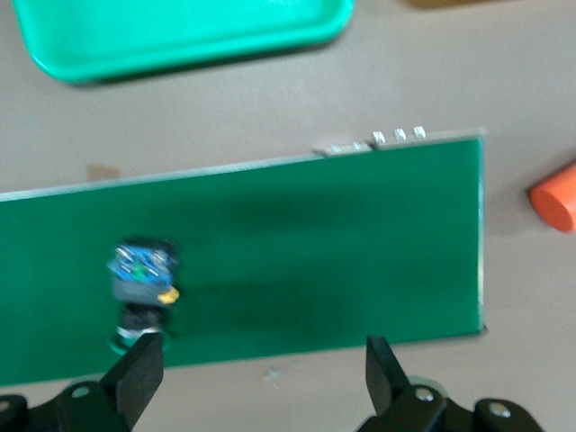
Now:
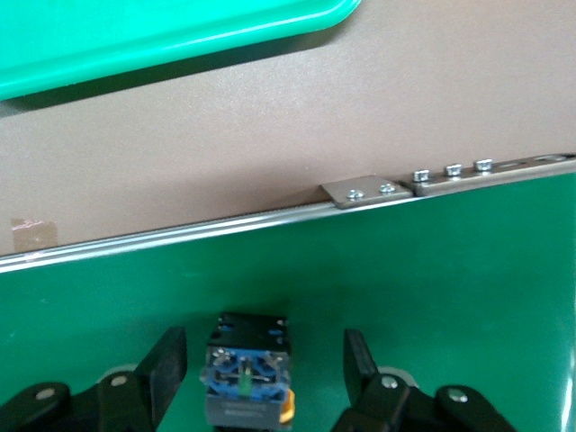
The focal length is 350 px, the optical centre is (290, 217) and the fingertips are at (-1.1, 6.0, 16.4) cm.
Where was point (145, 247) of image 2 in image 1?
[182, 178]
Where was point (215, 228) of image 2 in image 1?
[232, 167]
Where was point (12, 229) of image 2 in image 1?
[86, 171]
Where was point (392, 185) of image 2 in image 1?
[360, 143]
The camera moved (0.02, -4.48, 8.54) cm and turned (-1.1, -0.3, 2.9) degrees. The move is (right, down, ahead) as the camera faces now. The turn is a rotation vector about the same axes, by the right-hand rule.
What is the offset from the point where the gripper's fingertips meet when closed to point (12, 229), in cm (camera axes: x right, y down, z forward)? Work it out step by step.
Match in image 1: (86, 171)
Lens distortion: small
Corrected for the turn = (86, 171) rotated by (1.1, 0.3, -2.9) degrees = (86, 175)
Shift in x = 86 − 12 = 74 px
Pixels from centre = 86 − 290 = -204 px
Depth = (focal length × move right − pixels from centre × move ahead) / shift = (350 × 0.02 − (-204) × 8.54) / 74 = (7 − (-1742.16)) / 74 = 1749.16 / 74 = 23.6 cm
Right of the camera ≈ -19.0 cm
Down from the camera ≈ 0.8 cm
From the fingertips = (right, down, depth) − fingertips = (-19.0, 0.8, 23.6) − (-1.1, 6.0, 16.4) = (-17.9, -5.2, 7.2) cm
Between the fingers? no
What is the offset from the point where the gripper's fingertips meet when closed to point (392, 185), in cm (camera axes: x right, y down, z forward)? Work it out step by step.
Match in image 1: (360, 143)
Lens distortion: small
Corrected for the turn = (360, 143) rotated by (1.1, 0.3, -2.9) degrees = (358, 132)
Shift in y = 132 − 185 = -53 px
Pixels from centre = 132 − 217 = -85 px
Depth = (focal length × move down − pixels from centre × move ahead) / shift = (350 × (-4.48) − (-85) × 8.54) / (-53) = (-1568 − (-725.9)) / (-53) = -842.1 / (-53) = 15.9 cm
Right of the camera = (x − centre x) × depth / focal length = (392 − 290) × 15.9 / 350 = 4.6 cm
Down from the camera = (y − centre y) × depth / focal length = (185 − 217) × 15.9 / 350 = -1.5 cm
From the fingertips = (right, down, depth) − fingertips = (4.6, -1.5, 15.9) − (-1.1, 6.0, 16.4) = (5.7, -7.5, -0.5) cm
Between the fingers? no
